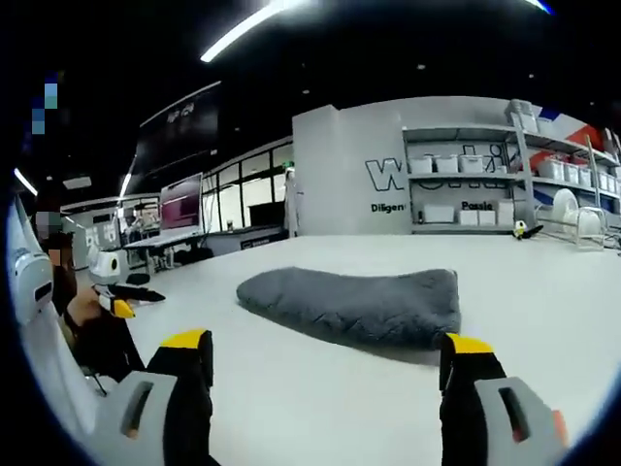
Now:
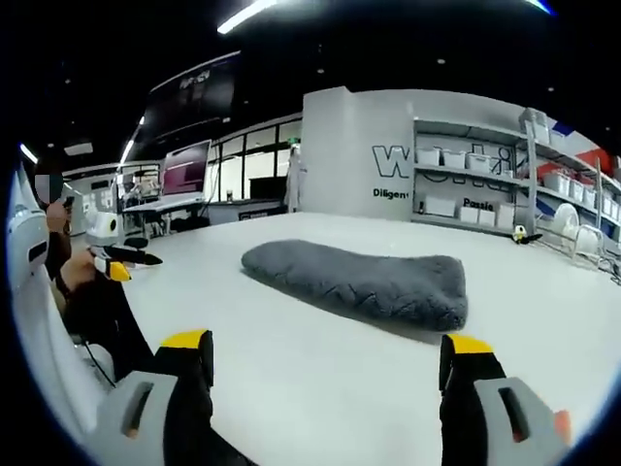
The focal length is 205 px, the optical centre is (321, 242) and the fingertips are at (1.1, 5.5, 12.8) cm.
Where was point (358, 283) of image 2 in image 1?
[346, 309]
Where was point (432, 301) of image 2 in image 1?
[418, 321]
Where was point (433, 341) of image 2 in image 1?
[425, 360]
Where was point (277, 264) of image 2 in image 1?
[268, 294]
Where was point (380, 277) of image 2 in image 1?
[371, 299]
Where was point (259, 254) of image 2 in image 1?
[252, 285]
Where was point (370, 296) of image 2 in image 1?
[357, 321]
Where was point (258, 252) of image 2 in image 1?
[252, 283]
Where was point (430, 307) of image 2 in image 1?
[417, 328]
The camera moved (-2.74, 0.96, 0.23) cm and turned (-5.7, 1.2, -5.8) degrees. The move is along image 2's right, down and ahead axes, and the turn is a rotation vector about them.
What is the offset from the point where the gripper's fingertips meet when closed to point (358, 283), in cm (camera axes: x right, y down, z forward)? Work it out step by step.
Same point in image 1: (346, 309)
Lens distortion: small
Without the rotation = (346, 309) rotated by (5.7, -1.2, 5.8) degrees = (335, 289)
Parallax in x = 335 − 358 = -23 px
Pixels from centre = 335 − 321 = 14 px
Depth = (focal length × move right − pixels from centre × move ahead) / parallax = (205 × (-2.74) − 14 × 0.23) / (-23) = (-561.7 − 3.22) / (-23) = -564.92 / (-23) = 24.6 cm
Right of the camera ≈ 4.5 cm
Down from the camera ≈ 5.1 cm
Offset = (right, down, depth) − fingertips = (4.5, 5.1, 24.6) − (1.1, 5.5, 12.8) = (3.4, -0.4, 11.8) cm
Between the fingers? no
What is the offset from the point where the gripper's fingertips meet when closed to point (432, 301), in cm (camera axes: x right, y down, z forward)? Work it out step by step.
Same point in image 1: (418, 321)
Lens distortion: too large to triangulate
Depth by eye ≈ 18.8 cm
Right of the camera ≈ 11.6 cm
Down from the camera ≈ 6.2 cm
Offset = (right, down, depth) − fingertips = (11.6, 6.2, 18.8) − (1.1, 5.5, 12.8) = (10.5, 0.7, 6.0) cm
Between the fingers? no
